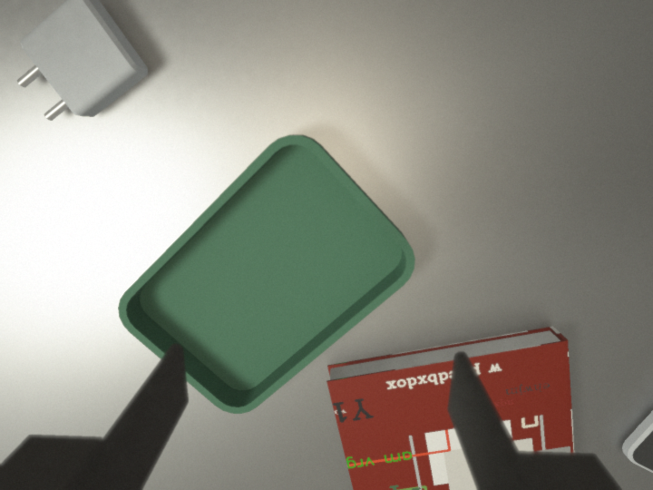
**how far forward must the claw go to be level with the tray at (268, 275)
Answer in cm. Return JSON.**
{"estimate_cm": 11.7}

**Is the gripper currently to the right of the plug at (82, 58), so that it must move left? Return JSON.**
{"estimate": true}

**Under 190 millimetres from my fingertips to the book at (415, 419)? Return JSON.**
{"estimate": true}

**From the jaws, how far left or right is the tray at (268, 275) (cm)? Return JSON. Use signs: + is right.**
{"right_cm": -3.4}

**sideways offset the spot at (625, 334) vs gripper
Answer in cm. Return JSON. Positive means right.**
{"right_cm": 17.5}

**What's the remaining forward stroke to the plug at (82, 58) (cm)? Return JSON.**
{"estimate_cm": 10.6}

